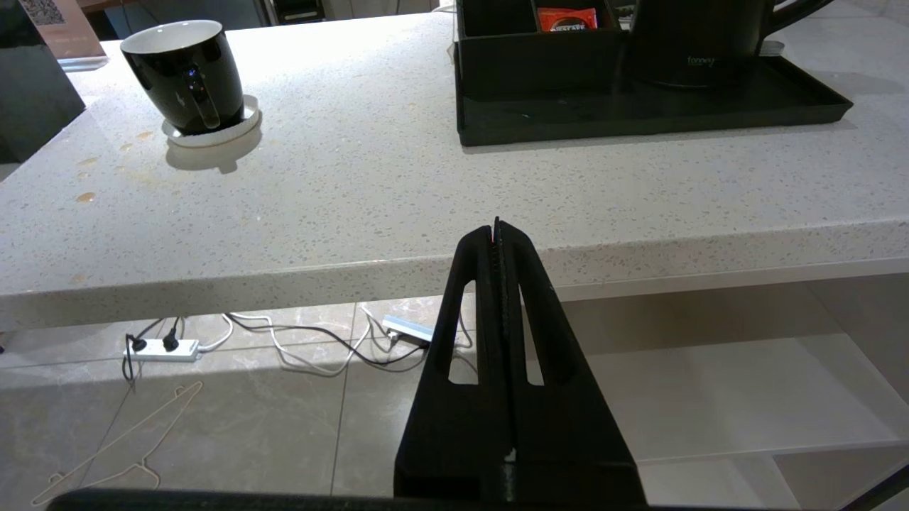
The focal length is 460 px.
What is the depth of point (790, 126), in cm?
42.7
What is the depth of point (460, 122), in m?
0.431
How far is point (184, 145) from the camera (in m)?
0.458
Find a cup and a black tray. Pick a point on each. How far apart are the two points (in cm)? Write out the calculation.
Cup: pixel (178, 54), depth ≈ 39.6 cm
Black tray: pixel (781, 98), depth ≈ 45.5 cm
Difference in the image plane ≈ 57.2 cm
Depth difference = 45.5 − 39.6 = 5.9 cm
Total distance = √(difference in the image plane² + depth difference²) = √(57.2² + 5.9²) = 57.5 cm
